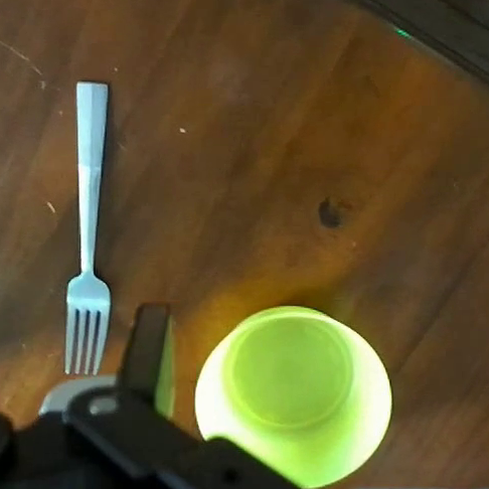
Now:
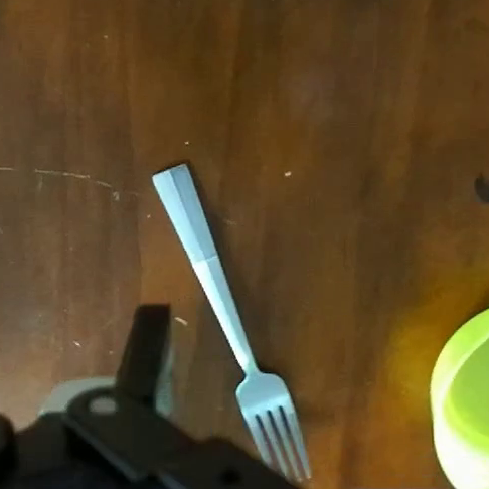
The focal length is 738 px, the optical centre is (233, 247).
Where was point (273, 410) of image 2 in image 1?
[92, 311]
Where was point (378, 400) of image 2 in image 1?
[177, 341]
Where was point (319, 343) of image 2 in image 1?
[150, 274]
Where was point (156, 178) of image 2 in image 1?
[79, 86]
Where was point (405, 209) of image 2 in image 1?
[260, 200]
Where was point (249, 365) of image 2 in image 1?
[87, 266]
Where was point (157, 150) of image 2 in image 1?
[90, 64]
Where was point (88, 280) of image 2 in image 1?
out of view
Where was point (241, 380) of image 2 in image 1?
[77, 275]
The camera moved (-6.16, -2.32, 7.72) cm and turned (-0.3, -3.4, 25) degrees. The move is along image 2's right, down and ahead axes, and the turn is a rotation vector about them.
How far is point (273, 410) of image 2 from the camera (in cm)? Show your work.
Match in image 1: (92, 311)
Lens distortion: small
With the camera's turn undone = (92, 311) rotated by (0.3, 3.4, -25) degrees = (175, 350)
Disparity in x = 175 - 273 = -98 px
Pixels from centre = 175 - 233 = -58 px
Depth = (focal length * move right - pixels from centre * move ahead) / disparity = (738 * (-6.16) - (-58) * 7.72) / (-98) = (-4546.08 - (-447.76)) / (-98) = -4098.32 / (-98) = 41.8 cm
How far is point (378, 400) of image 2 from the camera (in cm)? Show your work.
Match in image 1: (177, 341)
Lens distortion: small
With the camera's turn undone = (177, 341) rotated by (0.3, 3.4, -25) degrees = (264, 343)
Disparity in x = 264 - 378 = -114 px
Pixels from centre = 264 - 233 = 31 px
Depth = (focal length * move right - pixels from centre * move ahead) / disparity = (738 * (-6.16) - 31 * 7.72) / (-114) = (-4546.08 - 239.32) / (-114) = -4785.4 / (-114) = 42.0 cm
